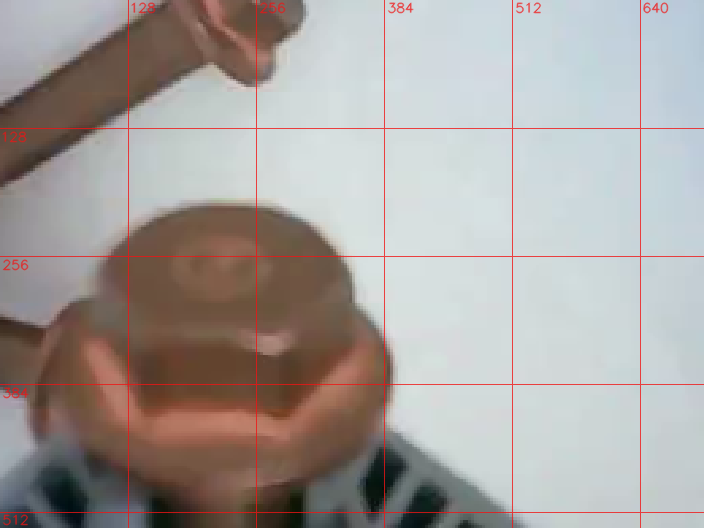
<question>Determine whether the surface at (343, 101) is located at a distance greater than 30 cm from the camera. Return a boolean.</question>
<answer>false</answer>
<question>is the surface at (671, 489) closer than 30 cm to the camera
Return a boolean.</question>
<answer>true</answer>
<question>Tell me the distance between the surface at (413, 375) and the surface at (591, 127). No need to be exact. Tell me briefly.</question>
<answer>approx 9 cm</answer>
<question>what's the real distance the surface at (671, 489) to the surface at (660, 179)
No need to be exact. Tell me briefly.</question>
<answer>About 9 cm.</answer>
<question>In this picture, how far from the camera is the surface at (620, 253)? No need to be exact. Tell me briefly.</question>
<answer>I'd estimate 22 cm.</answer>
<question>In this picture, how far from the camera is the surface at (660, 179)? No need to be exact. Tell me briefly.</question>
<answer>Close to 22 cm.</answer>
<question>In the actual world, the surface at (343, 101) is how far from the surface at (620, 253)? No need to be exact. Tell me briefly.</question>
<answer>Close to 9 cm.</answer>
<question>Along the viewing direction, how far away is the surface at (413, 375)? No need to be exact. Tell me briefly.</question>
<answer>Depth: 21 cm.</answer>
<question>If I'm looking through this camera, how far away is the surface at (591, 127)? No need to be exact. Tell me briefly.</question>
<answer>It's 23 cm away.</answer>
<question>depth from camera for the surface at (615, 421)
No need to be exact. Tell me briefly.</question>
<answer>Depth: 21 cm.</answer>
